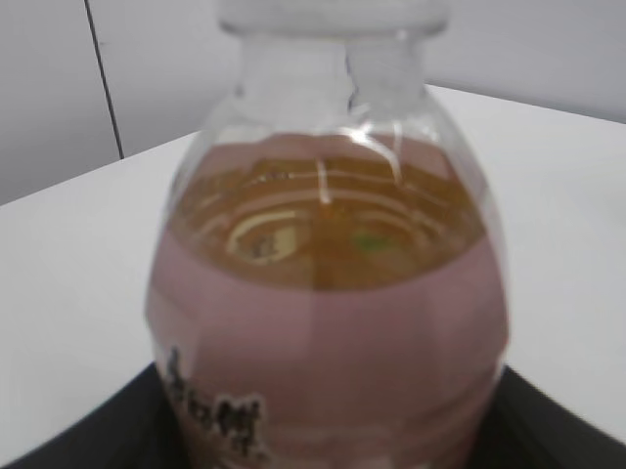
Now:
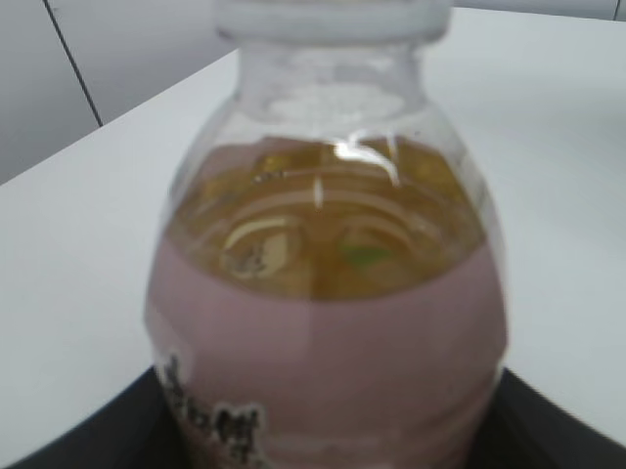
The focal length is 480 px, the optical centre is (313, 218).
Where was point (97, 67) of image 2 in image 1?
[128, 101]
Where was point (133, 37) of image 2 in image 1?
[168, 79]
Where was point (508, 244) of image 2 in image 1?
[523, 323]
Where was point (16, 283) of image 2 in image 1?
[7, 295]
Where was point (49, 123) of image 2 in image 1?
[71, 146]
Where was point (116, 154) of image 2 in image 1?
[133, 183]
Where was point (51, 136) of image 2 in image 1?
[70, 159]
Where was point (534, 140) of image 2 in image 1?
[552, 224]
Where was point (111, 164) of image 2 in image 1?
[125, 191]
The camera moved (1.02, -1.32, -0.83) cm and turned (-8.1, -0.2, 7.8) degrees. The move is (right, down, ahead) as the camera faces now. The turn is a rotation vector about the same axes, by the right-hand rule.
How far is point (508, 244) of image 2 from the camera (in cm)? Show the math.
Same point in image 1: (523, 323)
Lens distortion: small
Corrected for the turn = (523, 323) rotated by (8.1, 0.2, -7.8) degrees = (529, 225)
Disparity in x = 529 - 508 = 21 px
Pixels from centre = 529 - 313 = 216 px
Depth = (focal length * move right - pixels from centre * move ahead) / disparity = (480 * 1.02 - 216 * (-0.83)) / 21 = (489.6 - (-179.28)) / 21 = 668.88 / 21 = 31.9 cm
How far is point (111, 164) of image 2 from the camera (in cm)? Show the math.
Same point in image 1: (125, 191)
Lens distortion: small
Corrected for the turn = (125, 191) rotated by (8.1, 0.2, -7.8) degrees = (118, 148)
Disparity in y = 148 - 164 = -16 px
Pixels from centre = 148 - 218 = -70 px
Depth = (focal length * move down - pixels from centre * move ahead) / disparity = (480 * (-1.32) - (-70) * (-0.83)) / (-16) = (-633.6 - 58.1) / (-16) = -691.7 / (-16) = 43.2 cm
